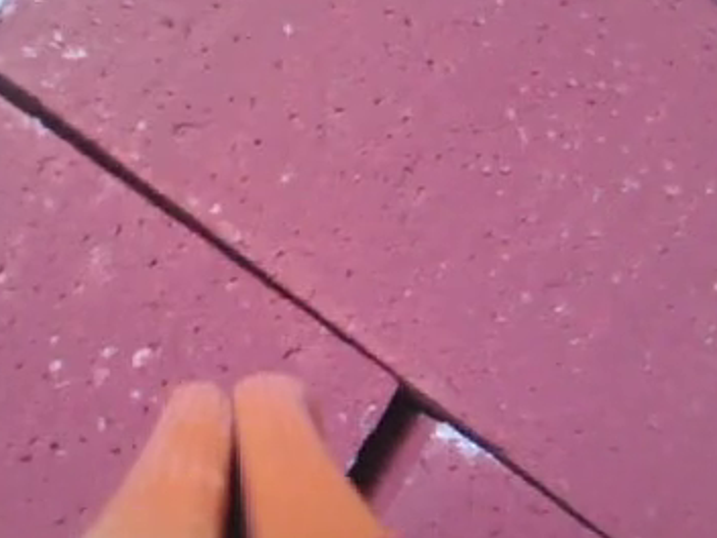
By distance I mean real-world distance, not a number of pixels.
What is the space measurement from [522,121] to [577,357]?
0.177 feet

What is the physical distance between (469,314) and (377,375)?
2.5 cm

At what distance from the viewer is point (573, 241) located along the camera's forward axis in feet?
0.766

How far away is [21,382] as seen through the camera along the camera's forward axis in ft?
0.640

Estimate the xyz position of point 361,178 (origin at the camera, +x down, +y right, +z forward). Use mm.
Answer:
(-20, 1, 218)

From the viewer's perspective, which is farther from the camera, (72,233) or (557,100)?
(557,100)

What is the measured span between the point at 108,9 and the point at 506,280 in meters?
0.104

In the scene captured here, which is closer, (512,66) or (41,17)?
(41,17)

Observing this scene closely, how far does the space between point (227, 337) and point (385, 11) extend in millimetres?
80

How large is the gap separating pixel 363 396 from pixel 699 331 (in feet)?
0.266

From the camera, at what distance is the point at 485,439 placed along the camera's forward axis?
0.738 ft

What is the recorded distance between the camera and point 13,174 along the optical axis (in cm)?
19.5

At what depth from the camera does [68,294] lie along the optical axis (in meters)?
0.198

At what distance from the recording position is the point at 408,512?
218mm

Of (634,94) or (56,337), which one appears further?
(634,94)

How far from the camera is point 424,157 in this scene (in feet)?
0.731

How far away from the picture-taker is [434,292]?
0.730 feet

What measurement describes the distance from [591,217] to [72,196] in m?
0.116

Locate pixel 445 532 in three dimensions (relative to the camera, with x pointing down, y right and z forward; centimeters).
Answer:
(5.5, 1.8, 22.1)

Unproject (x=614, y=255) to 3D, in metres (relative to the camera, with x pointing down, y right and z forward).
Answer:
(-0.003, 0.057, 0.236)

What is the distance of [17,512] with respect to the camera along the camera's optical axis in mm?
194
